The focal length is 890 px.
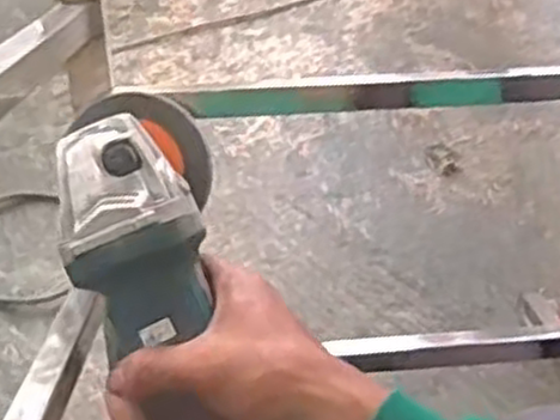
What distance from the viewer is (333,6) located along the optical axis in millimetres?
1476

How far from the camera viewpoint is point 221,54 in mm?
1396

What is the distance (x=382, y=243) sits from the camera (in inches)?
48.26

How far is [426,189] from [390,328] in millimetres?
222

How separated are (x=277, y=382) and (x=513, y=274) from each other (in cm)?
82.1

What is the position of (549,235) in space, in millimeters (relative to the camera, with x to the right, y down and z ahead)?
(381, 36, 1238)

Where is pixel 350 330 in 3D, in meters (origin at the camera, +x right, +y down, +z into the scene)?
(0.093, 0.160, 1.159)

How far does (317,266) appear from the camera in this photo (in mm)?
1208

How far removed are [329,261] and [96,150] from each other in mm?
754

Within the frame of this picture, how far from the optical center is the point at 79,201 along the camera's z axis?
481 mm

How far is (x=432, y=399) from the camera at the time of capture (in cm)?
111.2

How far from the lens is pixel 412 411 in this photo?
0.432 m

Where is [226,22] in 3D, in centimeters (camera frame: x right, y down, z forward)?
(-8.4, -30.0, 143.5)

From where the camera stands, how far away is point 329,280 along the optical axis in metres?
1.198

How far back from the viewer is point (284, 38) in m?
1.420
